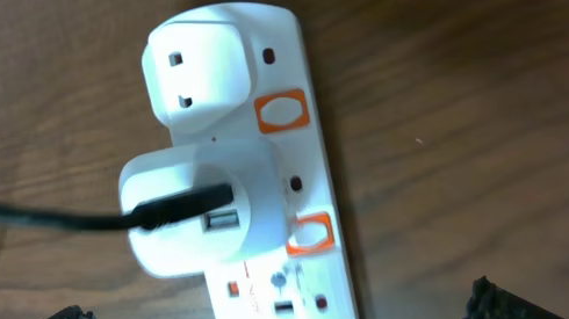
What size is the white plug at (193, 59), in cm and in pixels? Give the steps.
Physical size ≈ 4.3 cm
Edge pixels: (184, 22), (210, 124)
Size in the image = √((210 - 184)² + (124 - 22)²) = 105 px
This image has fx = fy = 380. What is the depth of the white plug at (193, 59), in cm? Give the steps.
Depth = focal length · physical size / size in the image = 380 · 4.3 / 105 = 15.6 cm
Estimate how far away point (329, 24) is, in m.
0.17
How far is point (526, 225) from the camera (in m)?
0.16
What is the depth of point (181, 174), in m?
0.14
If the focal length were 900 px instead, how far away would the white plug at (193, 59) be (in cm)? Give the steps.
Depth = focal length · physical size / size in the image = 900 · 4.3 / 105 = 36.9 cm
